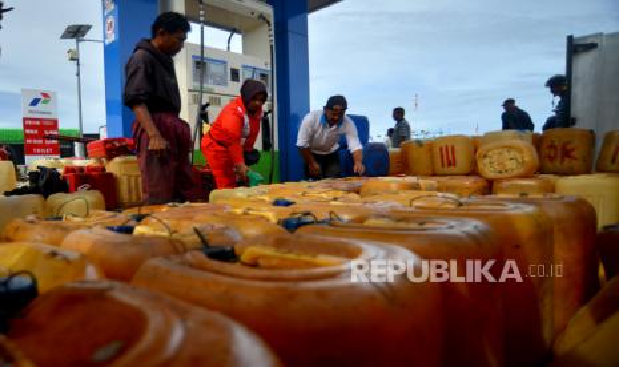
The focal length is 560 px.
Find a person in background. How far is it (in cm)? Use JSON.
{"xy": [160, 112], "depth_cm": 420.3}
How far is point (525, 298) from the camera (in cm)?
236.8
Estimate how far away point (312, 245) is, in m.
2.05
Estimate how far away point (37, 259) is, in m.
2.03
